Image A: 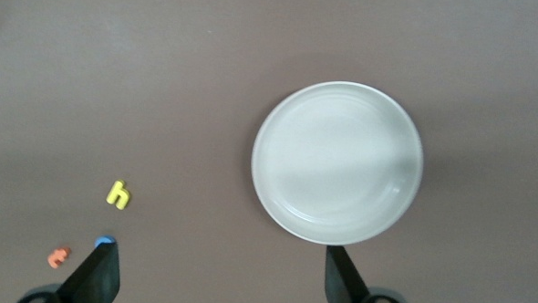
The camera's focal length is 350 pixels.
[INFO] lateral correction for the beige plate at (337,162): right
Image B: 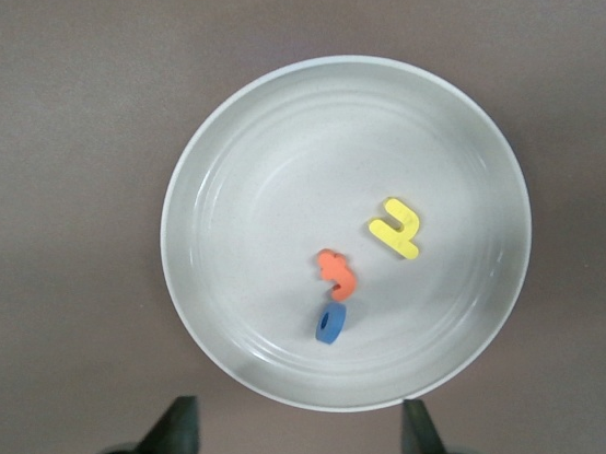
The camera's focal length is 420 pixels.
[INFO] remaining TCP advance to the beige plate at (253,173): 7.8 centimeters
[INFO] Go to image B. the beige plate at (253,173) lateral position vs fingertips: left by 3.1 centimeters
